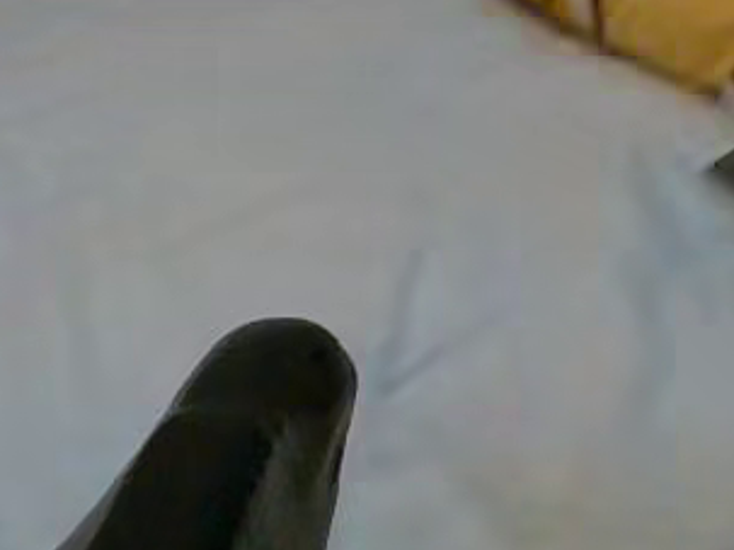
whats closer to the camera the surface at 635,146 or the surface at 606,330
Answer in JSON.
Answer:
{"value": "surface at 606,330"}
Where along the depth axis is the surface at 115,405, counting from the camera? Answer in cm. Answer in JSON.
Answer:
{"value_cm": 31}
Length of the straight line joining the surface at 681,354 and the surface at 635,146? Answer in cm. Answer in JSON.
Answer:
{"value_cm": 14}
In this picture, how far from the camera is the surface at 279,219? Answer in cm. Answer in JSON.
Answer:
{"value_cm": 39}
